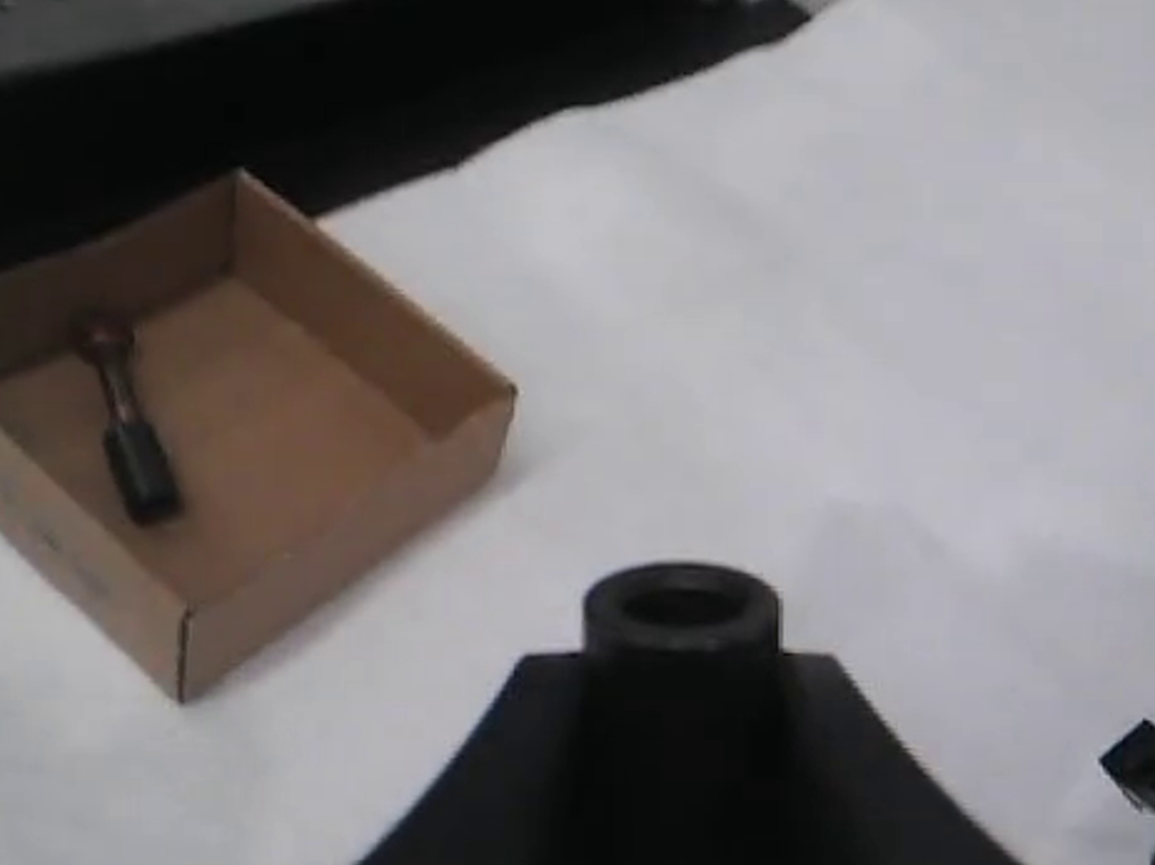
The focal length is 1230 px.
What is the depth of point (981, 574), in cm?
53.0
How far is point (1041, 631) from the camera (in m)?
0.52
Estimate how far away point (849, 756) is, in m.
0.09
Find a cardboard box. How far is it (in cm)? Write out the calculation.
Location: (323, 417)
Edge pixels: (55, 258), (365, 568)
Span in pixels = sqrt((365 - 55)**2 + (568 - 258)**2) = 438 px
True span ~ 15.5 cm
Distance = focal length * true span / span in pixels = 1230 * 15.5 / 438 = 43.5 cm
